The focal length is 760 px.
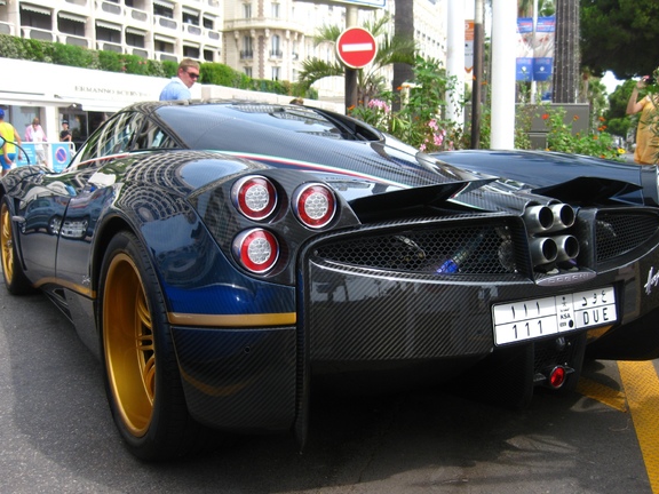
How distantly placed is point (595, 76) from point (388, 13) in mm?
26301

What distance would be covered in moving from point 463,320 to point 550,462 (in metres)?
0.71

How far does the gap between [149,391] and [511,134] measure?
6.80 m

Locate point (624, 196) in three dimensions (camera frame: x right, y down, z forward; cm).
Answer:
(117, -20, 300)

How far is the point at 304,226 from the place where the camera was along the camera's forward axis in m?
2.09

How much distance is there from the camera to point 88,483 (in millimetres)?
2384

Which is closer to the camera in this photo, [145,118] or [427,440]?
[427,440]

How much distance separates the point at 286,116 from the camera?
3565mm

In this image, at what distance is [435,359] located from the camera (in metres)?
2.17

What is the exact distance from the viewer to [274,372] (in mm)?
2064

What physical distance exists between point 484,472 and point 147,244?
4.22 feet

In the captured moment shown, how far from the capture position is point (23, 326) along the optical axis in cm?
434

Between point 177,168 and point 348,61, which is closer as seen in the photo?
point 177,168

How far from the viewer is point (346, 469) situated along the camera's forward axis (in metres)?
2.47

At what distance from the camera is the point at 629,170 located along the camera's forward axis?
126 inches

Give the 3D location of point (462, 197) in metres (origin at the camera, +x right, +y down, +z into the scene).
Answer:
(0.43, -0.16, 2.47)

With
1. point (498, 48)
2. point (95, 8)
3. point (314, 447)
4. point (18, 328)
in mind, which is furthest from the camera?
point (95, 8)

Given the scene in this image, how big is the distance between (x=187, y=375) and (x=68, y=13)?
59.3m

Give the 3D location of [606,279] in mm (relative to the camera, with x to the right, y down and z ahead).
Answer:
(918, 108, 2509)

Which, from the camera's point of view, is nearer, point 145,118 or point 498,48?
point 145,118

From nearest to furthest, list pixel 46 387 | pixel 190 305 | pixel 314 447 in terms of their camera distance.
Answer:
pixel 190 305, pixel 314 447, pixel 46 387

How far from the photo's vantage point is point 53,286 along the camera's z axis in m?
3.70

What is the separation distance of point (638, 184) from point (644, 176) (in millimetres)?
94
